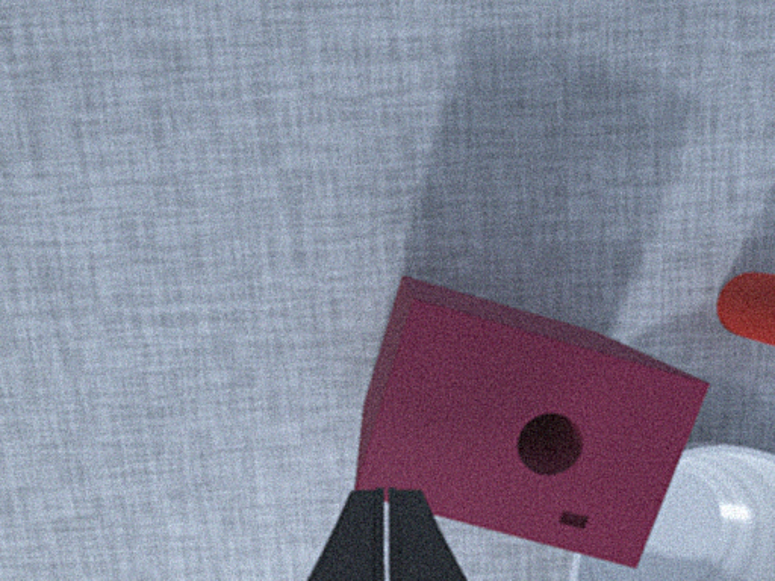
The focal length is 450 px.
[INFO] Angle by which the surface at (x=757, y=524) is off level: 44°
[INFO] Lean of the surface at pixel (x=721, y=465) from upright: 44°
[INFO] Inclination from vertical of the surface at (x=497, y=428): 90°
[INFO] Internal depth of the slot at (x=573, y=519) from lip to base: 0.003 m
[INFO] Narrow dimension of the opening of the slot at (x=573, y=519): 0.005 m
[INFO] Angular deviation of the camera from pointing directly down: 7°
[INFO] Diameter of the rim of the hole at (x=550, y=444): 0.021 m
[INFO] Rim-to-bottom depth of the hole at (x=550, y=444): 0.027 m
